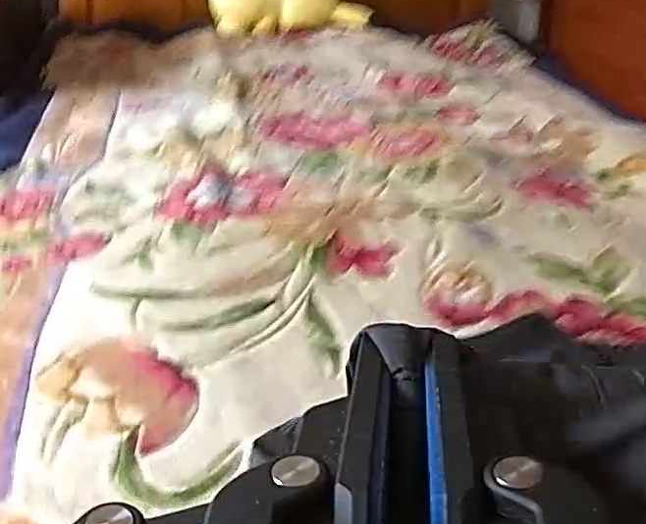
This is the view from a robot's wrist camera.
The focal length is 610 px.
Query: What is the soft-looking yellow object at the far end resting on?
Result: The floral bedspread
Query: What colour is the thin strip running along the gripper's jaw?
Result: Blue
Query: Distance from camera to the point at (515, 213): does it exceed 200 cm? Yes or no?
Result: No.
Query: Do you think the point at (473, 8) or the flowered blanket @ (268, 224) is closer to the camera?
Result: flowered blanket @ (268, 224)
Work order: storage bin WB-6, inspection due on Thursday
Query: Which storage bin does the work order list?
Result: WB-6
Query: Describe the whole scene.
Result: A bed is covered with a cream bedspread printed with pink flowers and green leaves. A yellow object sits at the far end in front of brown wood, and a black gripper with round metal fasteners reaches in from the bottom of the view.
